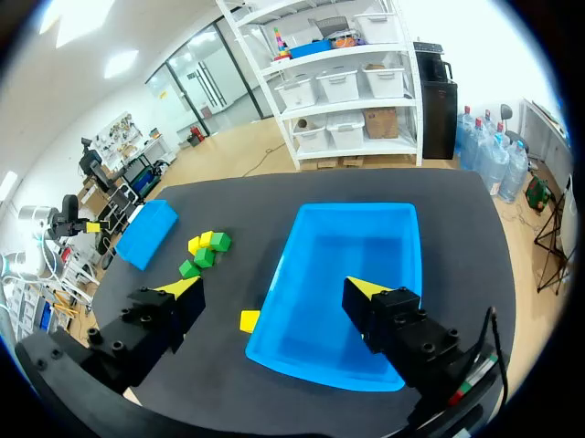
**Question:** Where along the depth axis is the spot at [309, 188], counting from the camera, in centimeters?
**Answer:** 42.9 centimeters

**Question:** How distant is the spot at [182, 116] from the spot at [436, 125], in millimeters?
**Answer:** 4885 millimeters

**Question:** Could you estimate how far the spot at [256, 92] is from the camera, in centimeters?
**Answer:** 303.6 centimeters

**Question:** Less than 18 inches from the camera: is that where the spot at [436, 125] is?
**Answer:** nope

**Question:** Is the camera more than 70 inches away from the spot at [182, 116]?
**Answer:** yep

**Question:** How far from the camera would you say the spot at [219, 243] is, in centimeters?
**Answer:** 37.6 centimeters

